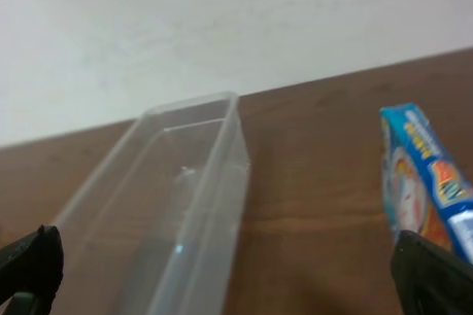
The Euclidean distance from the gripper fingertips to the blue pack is 138 mm.
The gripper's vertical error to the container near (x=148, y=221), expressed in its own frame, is 182 mm down.
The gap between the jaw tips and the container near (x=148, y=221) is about 312 mm.
